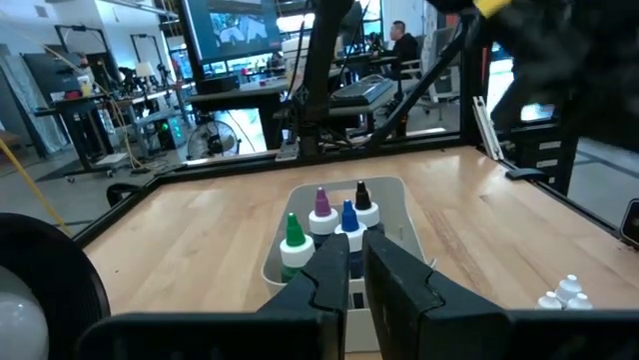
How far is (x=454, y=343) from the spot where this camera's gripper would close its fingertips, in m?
0.063

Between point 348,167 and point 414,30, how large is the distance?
143.83 inches

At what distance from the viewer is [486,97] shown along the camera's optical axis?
0.679m

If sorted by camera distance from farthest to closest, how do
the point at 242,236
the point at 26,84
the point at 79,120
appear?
the point at 26,84, the point at 79,120, the point at 242,236

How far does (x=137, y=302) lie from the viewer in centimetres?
37.1

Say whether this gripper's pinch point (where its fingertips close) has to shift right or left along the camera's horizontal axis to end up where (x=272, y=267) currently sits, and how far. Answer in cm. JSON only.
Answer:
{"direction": "left", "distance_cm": 5.2}

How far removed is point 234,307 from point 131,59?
5.214 m

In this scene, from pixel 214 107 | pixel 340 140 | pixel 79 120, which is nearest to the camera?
pixel 340 140

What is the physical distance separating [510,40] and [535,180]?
325 millimetres

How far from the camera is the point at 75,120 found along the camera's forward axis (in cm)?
356.2

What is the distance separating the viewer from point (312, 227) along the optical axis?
290 millimetres

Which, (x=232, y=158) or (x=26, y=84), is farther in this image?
(x=26, y=84)

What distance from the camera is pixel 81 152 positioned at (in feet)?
11.810

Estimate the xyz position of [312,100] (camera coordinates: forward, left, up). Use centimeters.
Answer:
(68.3, 2.1, 17.5)

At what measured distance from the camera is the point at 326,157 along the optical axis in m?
0.733

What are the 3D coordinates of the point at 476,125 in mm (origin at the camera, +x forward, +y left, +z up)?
(692, -332, 124)

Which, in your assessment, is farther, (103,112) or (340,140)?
(103,112)

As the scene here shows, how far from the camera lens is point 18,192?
11.325 feet

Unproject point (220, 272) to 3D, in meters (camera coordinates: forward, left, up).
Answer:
(0.406, 0.128, -0.112)

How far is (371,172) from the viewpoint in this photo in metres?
0.651

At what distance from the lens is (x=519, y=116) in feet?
0.729

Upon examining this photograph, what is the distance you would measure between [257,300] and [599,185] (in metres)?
2.511

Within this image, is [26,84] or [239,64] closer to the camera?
[239,64]

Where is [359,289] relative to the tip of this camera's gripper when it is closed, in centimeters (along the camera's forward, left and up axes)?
(13.9, -1.9, -6.2)

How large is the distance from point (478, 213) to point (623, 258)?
15.6 centimetres

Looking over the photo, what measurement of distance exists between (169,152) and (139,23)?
2076 millimetres

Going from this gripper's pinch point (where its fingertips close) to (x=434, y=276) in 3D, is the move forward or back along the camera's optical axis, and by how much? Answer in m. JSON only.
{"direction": "back", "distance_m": 0.038}
